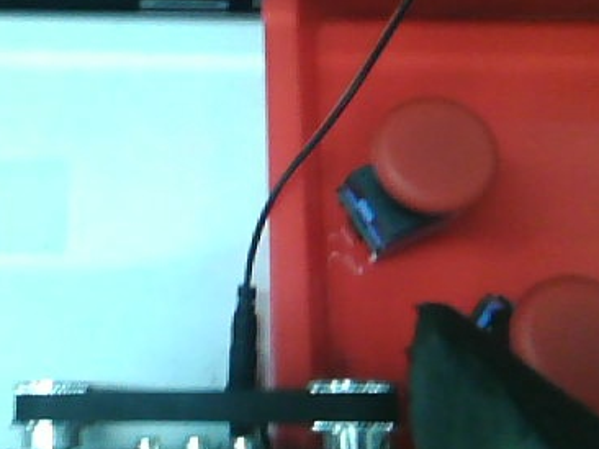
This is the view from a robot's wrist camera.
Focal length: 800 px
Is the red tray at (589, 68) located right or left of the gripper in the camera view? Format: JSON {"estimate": "right"}
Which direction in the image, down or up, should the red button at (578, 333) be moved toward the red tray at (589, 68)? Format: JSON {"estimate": "up"}
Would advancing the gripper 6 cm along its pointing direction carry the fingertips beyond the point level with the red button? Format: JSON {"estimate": false}
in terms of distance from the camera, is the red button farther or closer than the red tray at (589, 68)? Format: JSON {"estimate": "closer"}
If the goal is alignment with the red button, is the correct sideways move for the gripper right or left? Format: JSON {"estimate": "right"}
